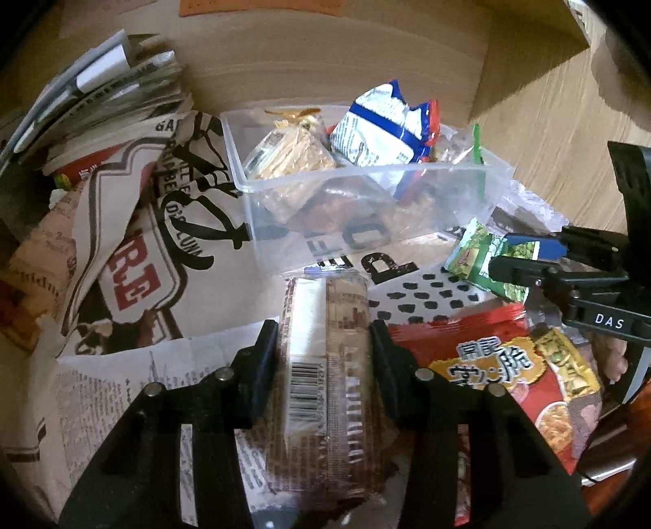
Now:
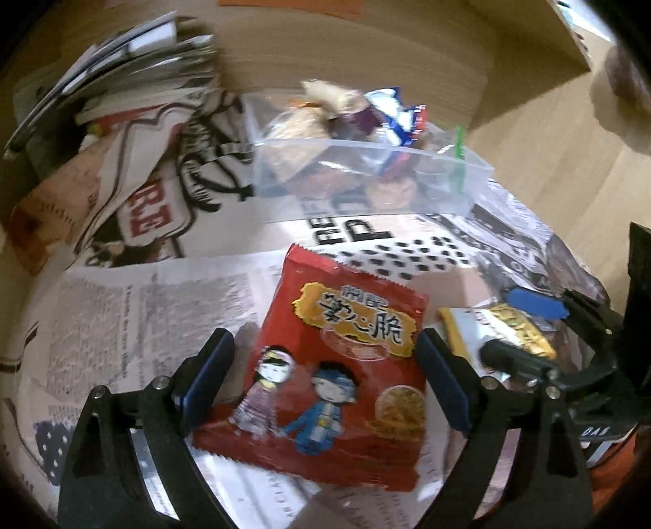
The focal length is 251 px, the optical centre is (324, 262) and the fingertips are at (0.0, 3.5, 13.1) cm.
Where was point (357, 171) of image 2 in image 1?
[368, 196]
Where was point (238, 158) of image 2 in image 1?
[226, 189]
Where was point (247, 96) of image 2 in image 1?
[225, 115]
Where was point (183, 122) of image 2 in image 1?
[154, 160]
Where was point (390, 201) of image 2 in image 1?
[410, 224]
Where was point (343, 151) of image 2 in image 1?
[351, 179]
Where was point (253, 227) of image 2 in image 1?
[255, 283]
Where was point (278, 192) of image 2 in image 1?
[279, 232]
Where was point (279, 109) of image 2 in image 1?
[266, 124]
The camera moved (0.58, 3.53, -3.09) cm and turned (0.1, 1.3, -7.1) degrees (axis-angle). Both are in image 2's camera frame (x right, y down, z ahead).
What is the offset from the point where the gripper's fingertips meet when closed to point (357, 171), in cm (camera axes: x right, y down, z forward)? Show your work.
Match in image 1: (368, 196)
Lens distortion: too large to triangulate
Depth ≈ 18.0 cm
Right of the camera ≈ 2.4 cm
Down from the camera ≈ -6.9 cm
Offset = (right, down, depth) - fingertips = (2.4, -6.9, 18.0) - (0.0, 3.5, 13.1) = (2.4, -10.4, 4.9) cm
Would closing now pinch that exact spot? no
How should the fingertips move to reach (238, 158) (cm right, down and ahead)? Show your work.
Match in image 1: (226, 189)
Lens distortion: too large to triangulate
Depth ≈ 25.4 cm
Right of the camera ≈ -9.8 cm
Down from the camera ≈ -11.8 cm
Offset = (right, down, depth) - fingertips = (-9.8, -11.8, 25.4) - (0.0, 3.5, 13.1) = (-9.8, -15.3, 12.3) cm
Would closing now pinch that exact spot? no
